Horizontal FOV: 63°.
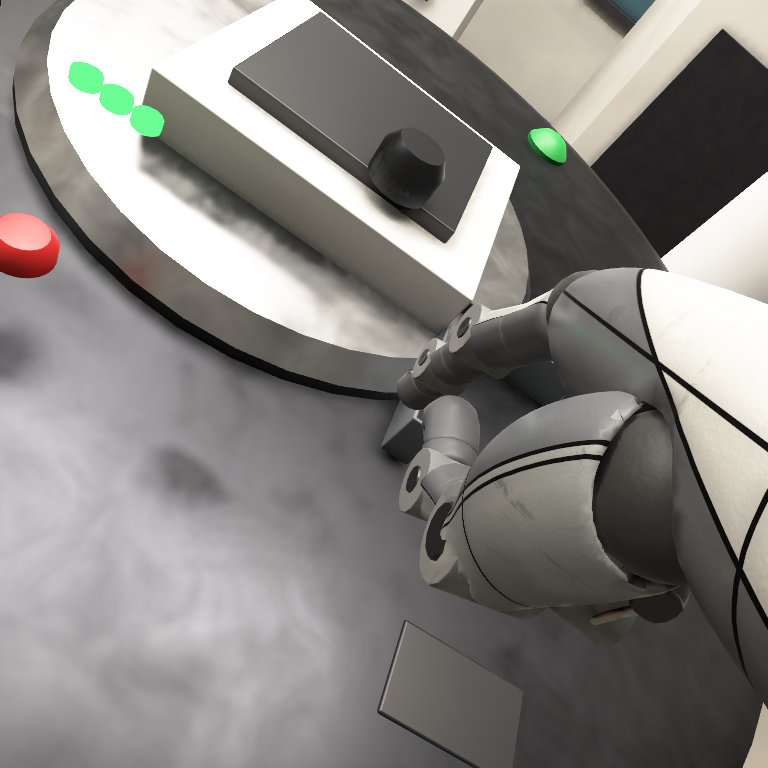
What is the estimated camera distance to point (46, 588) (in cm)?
31.4

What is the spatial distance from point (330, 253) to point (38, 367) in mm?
231

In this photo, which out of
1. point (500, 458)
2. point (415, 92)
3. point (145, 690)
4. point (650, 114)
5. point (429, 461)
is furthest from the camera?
point (650, 114)

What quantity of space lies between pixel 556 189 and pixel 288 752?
31.34 inches

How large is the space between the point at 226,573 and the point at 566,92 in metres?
3.389

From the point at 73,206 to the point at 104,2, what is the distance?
23.7 cm

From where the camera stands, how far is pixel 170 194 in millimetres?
458

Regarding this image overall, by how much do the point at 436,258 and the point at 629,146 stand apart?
4.896 feet

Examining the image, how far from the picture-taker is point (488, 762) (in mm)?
382

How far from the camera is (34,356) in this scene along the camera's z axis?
0.375m

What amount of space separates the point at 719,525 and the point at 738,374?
19 millimetres

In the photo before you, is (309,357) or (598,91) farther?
(598,91)

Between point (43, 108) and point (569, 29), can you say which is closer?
point (43, 108)

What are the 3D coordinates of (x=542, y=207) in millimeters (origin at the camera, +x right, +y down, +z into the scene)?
(213, -238, 841)

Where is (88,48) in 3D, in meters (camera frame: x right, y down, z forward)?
(-0.235, -0.267, 0.497)

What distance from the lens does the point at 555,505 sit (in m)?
0.087

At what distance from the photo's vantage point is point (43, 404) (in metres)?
0.362

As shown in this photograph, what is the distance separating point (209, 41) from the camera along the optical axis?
0.498 metres

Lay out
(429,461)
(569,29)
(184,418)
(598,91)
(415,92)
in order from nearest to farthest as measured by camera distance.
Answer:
(429,461)
(184,418)
(415,92)
(598,91)
(569,29)

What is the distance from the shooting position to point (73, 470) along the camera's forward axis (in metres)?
0.351

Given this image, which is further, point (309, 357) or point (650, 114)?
point (650, 114)

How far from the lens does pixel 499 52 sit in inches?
123.96

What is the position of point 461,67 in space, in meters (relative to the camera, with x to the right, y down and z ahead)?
(0.119, -0.485, 0.958)
